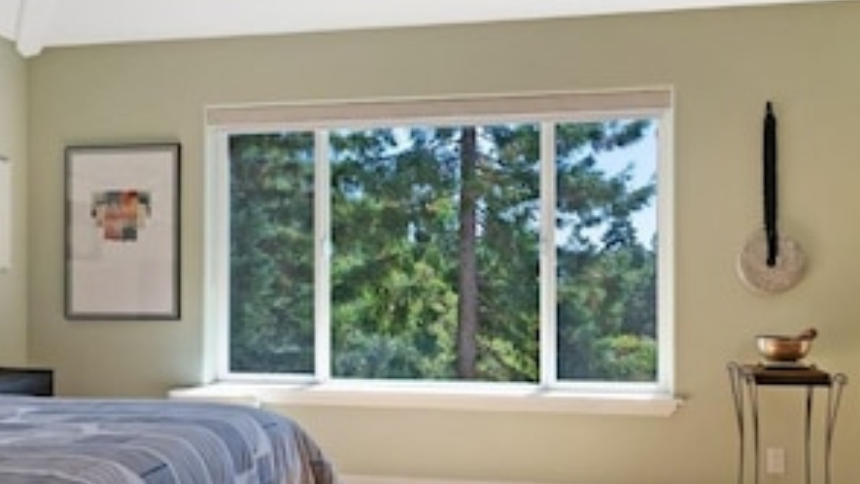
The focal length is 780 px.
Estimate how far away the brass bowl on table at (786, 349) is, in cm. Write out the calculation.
Opposite edges: (756, 346), (817, 337)
Physical size ≈ 27.1 cm
Size in the image = √((817 - 756)² + (346 - 337)²) = 62 px
Depth = focal length × physical size / size in the image = 780 × 27.1 / 62 = 340.9 cm
